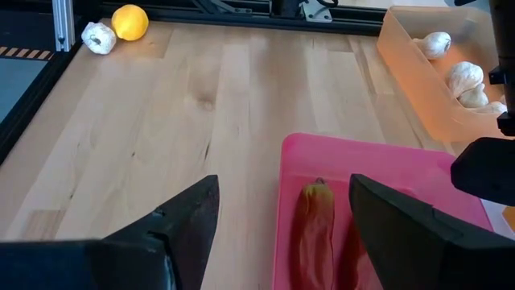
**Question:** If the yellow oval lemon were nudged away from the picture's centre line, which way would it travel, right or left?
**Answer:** left

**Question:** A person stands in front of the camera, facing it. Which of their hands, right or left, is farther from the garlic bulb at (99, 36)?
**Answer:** left

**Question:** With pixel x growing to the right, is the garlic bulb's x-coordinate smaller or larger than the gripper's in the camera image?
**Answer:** smaller

